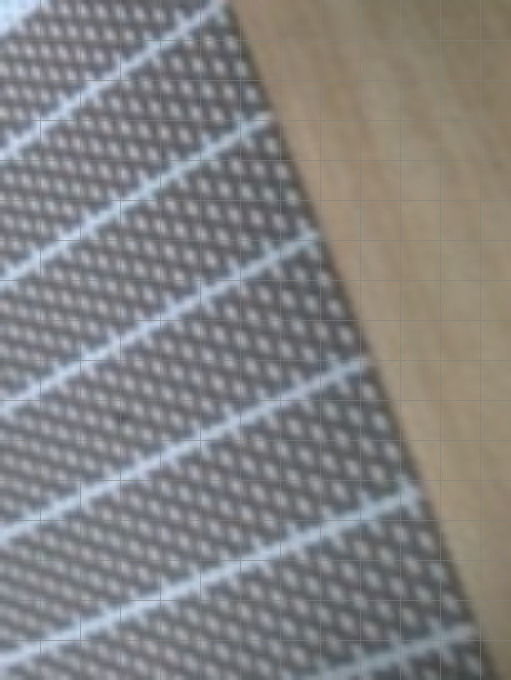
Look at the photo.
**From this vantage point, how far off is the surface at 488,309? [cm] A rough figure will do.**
10

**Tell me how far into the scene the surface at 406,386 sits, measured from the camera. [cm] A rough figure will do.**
10

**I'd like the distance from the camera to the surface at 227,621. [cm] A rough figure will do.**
11

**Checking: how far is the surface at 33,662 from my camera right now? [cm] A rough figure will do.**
12

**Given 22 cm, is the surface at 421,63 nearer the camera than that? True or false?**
True

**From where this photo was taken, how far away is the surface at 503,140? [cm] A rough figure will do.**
10

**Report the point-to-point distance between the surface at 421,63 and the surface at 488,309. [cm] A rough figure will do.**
2

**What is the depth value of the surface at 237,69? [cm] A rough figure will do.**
11

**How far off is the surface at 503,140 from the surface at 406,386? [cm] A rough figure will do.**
2

